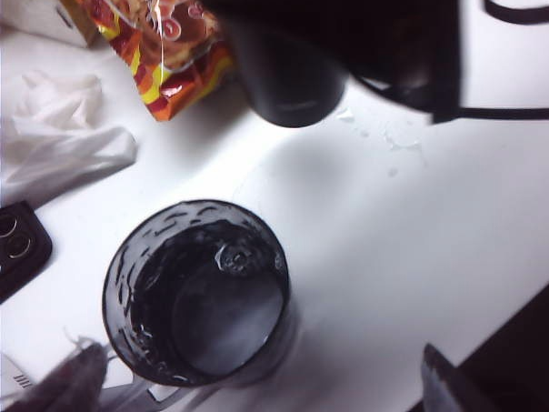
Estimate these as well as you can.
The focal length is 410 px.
Counting pixel columns from the left edge, does the snack bag at (x=152, y=20) come before the middle column? Answer: yes
Scanning the photo from its left edge to its right, does the centre come before or after the black phone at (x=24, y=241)? Answer: after
Which way, right or left, should the snack bag at (x=152, y=20) be pushed, as seen from the camera, to bring it to the middle of the picture? Answer: right
